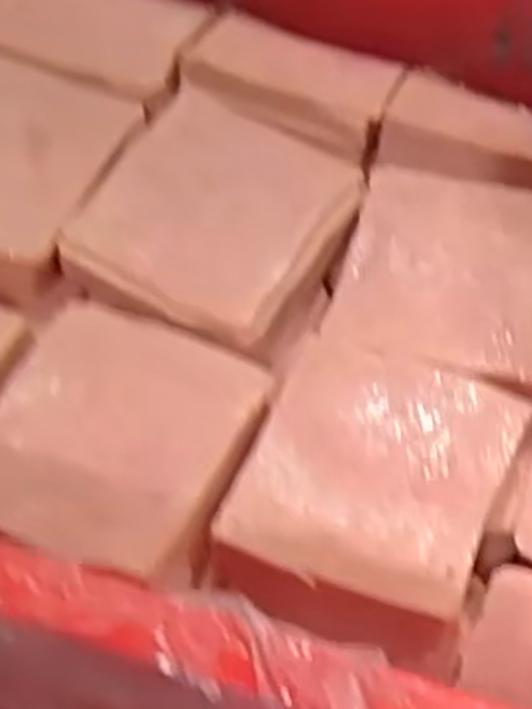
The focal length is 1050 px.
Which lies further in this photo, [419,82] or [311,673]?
[419,82]

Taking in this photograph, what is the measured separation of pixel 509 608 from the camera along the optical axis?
35.7cm

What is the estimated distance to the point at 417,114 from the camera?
0.459 metres

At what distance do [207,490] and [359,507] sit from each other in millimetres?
53

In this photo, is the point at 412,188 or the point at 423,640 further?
the point at 412,188

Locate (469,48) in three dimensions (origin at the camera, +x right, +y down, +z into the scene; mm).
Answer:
(98, -144, 513)

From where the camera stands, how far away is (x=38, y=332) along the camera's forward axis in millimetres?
409

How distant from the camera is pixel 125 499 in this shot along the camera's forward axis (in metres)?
0.365

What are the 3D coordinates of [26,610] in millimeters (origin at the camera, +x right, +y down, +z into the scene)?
(-57, 61, 250)

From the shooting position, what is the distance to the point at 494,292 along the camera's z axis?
403 mm

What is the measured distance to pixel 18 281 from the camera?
0.446 metres

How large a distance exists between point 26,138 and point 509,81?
225 millimetres

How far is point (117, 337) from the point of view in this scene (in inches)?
15.76

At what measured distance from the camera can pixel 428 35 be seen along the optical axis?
20.21 inches

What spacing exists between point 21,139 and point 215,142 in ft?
0.257

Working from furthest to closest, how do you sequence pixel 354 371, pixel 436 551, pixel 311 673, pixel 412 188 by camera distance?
pixel 412 188, pixel 354 371, pixel 436 551, pixel 311 673

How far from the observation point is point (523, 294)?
401 millimetres

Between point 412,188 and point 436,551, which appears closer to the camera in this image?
point 436,551

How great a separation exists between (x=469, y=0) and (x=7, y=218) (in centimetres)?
22.9

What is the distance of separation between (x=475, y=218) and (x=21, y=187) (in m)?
0.185

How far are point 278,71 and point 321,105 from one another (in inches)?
1.00

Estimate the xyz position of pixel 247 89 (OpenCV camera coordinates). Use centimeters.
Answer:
(-0.7, -11.3, 47.5)

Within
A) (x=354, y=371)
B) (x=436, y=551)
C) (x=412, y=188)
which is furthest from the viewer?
(x=412, y=188)
